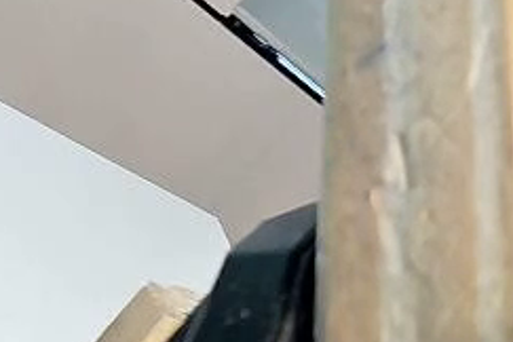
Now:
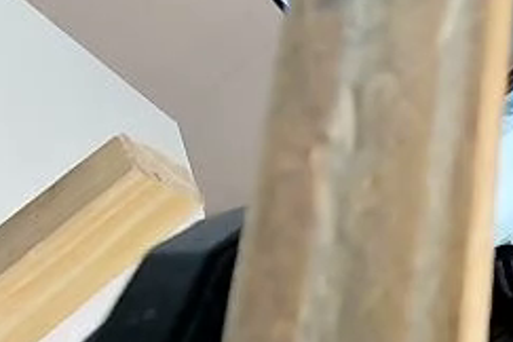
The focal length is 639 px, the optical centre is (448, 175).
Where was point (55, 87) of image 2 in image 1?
[99, 211]
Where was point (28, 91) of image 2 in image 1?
[74, 221]
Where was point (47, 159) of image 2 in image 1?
[101, 283]
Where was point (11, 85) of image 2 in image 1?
[58, 219]
